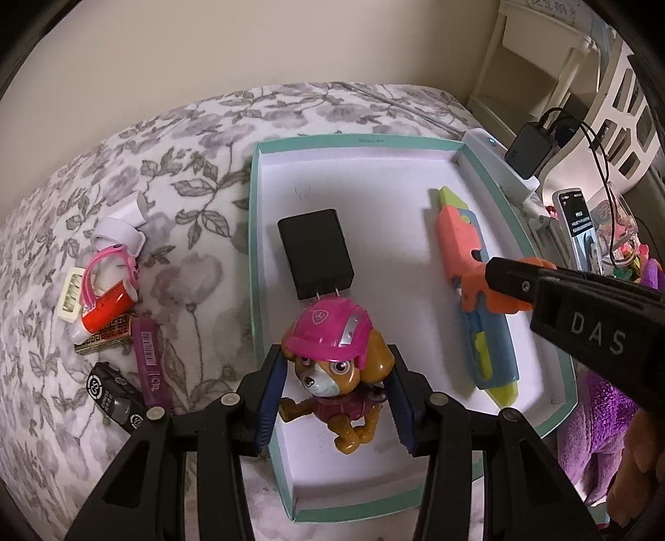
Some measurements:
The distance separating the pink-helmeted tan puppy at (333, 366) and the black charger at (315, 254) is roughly 3.4 in.
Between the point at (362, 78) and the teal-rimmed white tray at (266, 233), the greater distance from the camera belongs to the point at (362, 78).
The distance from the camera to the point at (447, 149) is 9.4 in.
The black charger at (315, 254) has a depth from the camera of 6.3 in.
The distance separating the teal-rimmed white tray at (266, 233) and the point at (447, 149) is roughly 8.7 in.
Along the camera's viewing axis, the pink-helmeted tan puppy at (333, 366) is 3.5 in out.
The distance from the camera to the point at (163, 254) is 7.4 in.
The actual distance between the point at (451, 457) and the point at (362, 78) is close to 20.4 in.
